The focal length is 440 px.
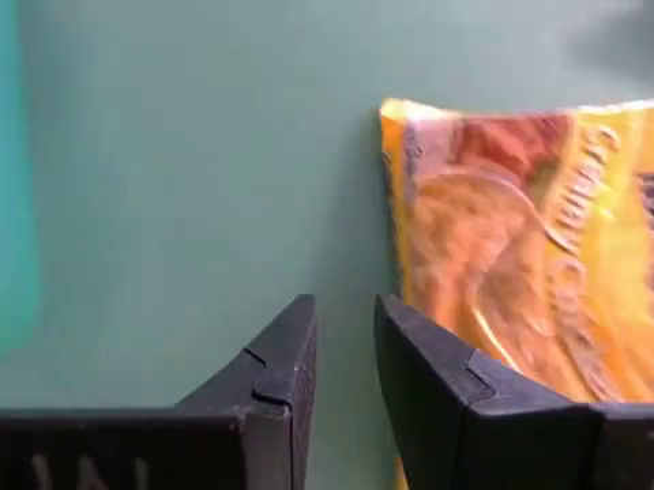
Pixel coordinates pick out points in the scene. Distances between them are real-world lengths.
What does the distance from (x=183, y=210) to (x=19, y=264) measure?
0.171 ft

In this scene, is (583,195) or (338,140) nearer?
(583,195)

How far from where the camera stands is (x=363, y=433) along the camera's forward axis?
0.457ft

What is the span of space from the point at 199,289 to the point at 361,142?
81 millimetres

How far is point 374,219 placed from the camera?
162mm

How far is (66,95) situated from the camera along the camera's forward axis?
152mm

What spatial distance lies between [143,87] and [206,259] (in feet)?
0.226

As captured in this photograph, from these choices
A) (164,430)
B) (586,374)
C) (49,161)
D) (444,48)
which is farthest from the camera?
(444,48)

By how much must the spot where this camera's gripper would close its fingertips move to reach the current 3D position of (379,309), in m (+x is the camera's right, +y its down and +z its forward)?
(0.004, -0.004, -0.009)

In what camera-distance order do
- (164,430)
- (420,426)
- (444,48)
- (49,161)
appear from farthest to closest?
(444,48)
(49,161)
(420,426)
(164,430)

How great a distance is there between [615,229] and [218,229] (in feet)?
0.399

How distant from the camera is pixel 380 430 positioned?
14.0 cm

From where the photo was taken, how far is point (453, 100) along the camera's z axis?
0.607 ft

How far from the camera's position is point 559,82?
201 millimetres

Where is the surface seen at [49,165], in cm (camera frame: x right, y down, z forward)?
(-9.2, -2.7, 14.4)

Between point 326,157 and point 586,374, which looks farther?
point 326,157

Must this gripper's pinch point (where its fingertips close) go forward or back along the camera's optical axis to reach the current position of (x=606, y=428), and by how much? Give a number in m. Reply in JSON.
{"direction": "back", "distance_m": 0.074}

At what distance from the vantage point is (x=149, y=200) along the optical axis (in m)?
0.147

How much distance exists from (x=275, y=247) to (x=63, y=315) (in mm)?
69

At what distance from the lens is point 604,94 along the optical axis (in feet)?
0.671

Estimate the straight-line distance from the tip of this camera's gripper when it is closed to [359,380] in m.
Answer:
0.043

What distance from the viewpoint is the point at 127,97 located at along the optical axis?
157mm

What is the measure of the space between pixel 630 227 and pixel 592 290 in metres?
0.024

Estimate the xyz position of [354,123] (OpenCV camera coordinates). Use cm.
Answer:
(1.1, -4.7, 17.2)

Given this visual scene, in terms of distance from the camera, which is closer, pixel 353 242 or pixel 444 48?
pixel 353 242

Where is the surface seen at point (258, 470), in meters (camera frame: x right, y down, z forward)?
(-0.006, 0.021, 0.040)

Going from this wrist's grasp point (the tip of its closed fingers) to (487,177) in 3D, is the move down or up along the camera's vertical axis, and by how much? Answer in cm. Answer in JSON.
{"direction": "up", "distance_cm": 3.9}
